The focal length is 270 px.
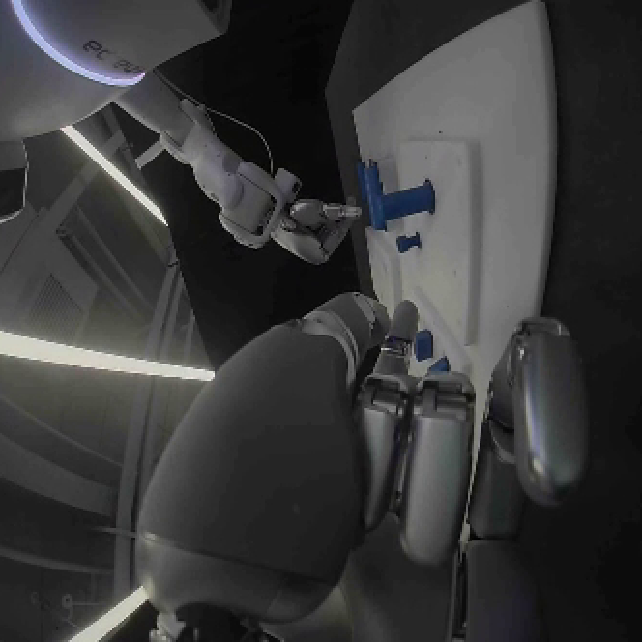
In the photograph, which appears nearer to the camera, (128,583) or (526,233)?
(526,233)

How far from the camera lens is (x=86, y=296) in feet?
7.63

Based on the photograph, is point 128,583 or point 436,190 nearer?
point 436,190

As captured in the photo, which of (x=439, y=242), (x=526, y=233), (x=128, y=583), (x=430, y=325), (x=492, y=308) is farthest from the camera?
(x=128, y=583)

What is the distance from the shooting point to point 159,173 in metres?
1.21

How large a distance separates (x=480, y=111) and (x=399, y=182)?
148 mm

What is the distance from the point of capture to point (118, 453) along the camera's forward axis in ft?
7.95

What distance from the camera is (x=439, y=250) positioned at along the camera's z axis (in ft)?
0.58

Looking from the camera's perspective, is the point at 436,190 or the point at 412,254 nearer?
the point at 436,190

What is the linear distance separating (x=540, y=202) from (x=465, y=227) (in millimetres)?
53

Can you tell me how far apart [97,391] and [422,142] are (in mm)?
3456

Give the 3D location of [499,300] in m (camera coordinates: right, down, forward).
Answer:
(0.098, -0.011, 0.125)

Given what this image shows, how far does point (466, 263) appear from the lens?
0.14m

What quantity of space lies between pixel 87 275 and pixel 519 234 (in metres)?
3.65

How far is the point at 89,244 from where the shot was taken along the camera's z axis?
2.38 meters

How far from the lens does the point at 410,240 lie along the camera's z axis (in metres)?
0.21

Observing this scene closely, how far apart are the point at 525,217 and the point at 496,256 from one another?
3.0 centimetres

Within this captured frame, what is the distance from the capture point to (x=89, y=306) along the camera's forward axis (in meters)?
2.38

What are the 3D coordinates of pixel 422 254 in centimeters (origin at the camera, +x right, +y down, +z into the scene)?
(8.9, -4.8, 22.0)

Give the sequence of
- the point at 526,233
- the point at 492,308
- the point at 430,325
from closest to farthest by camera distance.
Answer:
the point at 526,233 < the point at 492,308 < the point at 430,325

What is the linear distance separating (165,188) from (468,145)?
5.171 ft

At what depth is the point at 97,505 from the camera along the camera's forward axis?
69.20 inches

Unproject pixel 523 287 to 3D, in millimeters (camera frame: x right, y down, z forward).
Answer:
(95, -15, 103)
